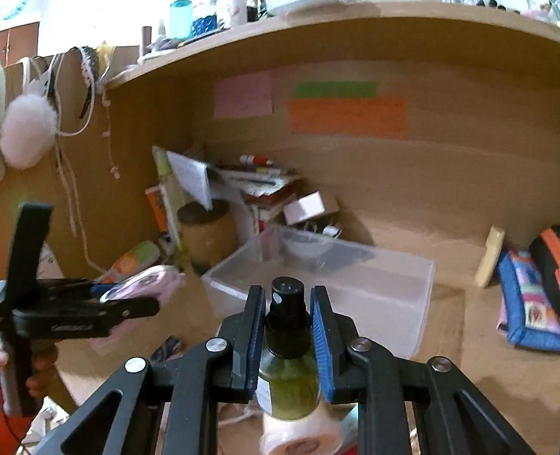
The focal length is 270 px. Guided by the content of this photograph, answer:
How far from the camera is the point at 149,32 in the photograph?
0.300 m

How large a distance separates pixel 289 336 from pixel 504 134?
1.364ft

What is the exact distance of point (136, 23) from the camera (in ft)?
1.260

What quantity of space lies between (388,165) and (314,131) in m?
0.139

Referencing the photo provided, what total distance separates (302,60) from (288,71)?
0.050 m

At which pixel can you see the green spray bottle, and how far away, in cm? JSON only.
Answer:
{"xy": [289, 377], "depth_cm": 10.3}

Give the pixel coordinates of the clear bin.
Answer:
(413, 287)

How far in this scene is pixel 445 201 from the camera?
36.9cm

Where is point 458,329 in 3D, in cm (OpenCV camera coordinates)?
(24.0, 13.7, 27.9)

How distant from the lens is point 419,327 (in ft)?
0.710

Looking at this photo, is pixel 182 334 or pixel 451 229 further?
pixel 451 229

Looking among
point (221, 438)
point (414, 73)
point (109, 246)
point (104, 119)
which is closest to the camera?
point (221, 438)

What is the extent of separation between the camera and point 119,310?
0.182m

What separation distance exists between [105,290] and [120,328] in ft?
0.258

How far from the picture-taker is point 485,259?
1.062ft

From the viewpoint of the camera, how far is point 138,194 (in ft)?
1.578

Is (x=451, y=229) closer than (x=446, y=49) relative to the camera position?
No

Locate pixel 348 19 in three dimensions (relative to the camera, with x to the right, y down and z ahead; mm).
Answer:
(54, -167, 160)

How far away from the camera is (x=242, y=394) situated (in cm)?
6.2
